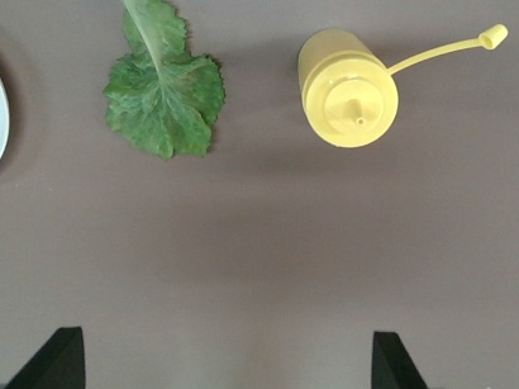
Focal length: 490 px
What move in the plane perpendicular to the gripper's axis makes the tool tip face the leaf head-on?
Correction is 8.3 centimetres left and 8.9 centimetres up.
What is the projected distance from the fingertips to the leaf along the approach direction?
Roughly 32.4 centimetres ahead of the tips.
